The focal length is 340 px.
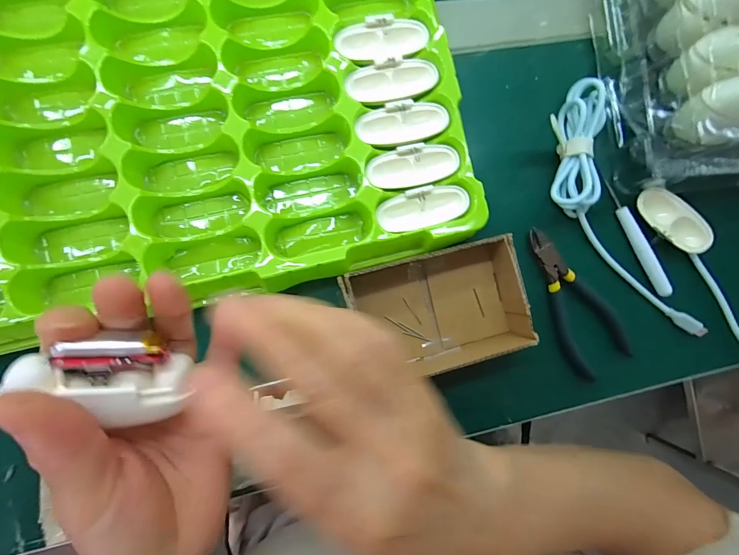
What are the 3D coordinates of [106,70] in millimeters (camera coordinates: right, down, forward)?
(-169, -133, 224)

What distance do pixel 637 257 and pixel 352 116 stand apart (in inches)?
10.19

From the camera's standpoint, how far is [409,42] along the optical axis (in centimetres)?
25.8

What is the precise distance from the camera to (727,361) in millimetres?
292

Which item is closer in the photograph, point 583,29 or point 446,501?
point 446,501

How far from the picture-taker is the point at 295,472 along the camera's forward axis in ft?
0.34

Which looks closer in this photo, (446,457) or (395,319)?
(446,457)

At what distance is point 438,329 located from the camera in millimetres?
262

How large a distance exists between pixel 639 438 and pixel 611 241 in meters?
1.24

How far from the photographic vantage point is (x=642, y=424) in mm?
1128

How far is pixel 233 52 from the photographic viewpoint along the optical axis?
23.5 centimetres

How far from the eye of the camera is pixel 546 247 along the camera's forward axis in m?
0.27

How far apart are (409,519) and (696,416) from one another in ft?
4.12

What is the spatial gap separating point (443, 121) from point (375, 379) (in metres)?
0.20

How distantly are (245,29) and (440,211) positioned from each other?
19.5 centimetres

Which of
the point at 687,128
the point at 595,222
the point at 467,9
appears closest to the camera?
the point at 687,128

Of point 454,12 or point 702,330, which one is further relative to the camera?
point 454,12

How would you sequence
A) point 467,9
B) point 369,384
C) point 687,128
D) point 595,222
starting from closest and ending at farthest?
point 369,384 → point 687,128 → point 595,222 → point 467,9

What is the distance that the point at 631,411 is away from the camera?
1135mm

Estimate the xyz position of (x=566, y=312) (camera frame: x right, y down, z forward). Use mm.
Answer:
(156, 27, 267)

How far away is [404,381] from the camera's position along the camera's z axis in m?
0.14

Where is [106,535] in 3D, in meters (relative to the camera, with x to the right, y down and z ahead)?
(-0.097, 0.096, 0.127)

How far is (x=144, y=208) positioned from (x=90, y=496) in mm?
167
